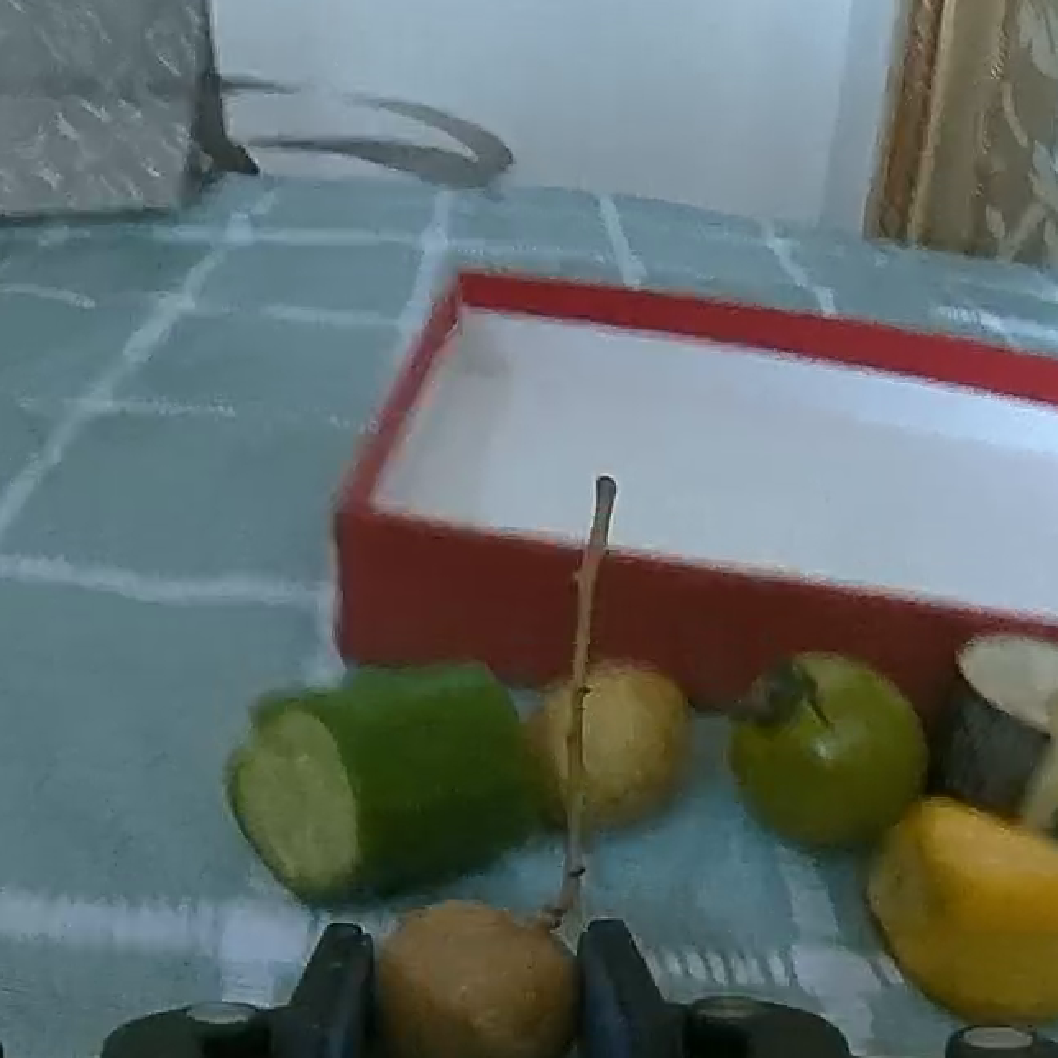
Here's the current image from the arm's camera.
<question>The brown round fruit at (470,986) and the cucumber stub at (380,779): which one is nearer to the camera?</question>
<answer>brown round fruit</answer>
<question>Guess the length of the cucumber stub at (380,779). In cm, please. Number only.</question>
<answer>4.8</answer>
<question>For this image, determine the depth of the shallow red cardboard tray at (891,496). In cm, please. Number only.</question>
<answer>34.3</answer>
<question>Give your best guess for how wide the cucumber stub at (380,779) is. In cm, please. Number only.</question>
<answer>3.3</answer>
